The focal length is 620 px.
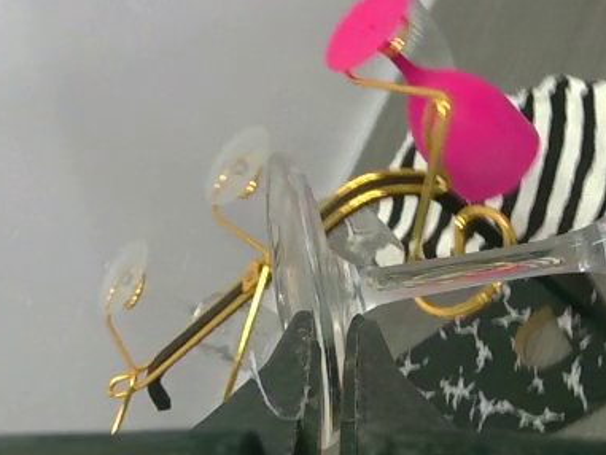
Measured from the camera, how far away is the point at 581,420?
0.483 meters

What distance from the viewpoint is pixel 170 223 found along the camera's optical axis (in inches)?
29.46

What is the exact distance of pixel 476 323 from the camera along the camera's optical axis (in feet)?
1.887

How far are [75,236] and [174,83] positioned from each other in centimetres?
20.4

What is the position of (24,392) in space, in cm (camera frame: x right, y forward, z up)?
(-29.9, 67.8, -17.8)

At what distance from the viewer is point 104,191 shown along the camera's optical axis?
69.9 centimetres

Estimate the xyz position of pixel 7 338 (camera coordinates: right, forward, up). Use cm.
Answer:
(-30.9, 66.2, -11.6)

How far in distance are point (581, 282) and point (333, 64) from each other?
0.932 feet

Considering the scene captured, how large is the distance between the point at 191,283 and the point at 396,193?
462 mm

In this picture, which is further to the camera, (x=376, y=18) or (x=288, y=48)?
(x=288, y=48)

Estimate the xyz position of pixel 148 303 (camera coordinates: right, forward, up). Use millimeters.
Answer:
(-182, 746, -90)

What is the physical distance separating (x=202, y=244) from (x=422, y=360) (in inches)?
12.39

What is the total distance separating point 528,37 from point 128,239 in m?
0.520

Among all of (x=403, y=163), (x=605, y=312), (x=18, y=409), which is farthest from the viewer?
(x=403, y=163)

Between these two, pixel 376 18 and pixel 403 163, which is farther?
pixel 403 163

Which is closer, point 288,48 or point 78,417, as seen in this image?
point 78,417

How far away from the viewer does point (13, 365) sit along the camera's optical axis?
0.668m

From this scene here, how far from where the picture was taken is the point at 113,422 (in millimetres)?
739

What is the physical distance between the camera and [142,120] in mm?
713

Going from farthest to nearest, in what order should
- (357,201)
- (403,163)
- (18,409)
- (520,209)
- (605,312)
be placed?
(403,163)
(18,409)
(520,209)
(605,312)
(357,201)

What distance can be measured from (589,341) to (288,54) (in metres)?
0.511

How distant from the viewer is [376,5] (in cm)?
42.6

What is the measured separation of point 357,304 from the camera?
139 millimetres
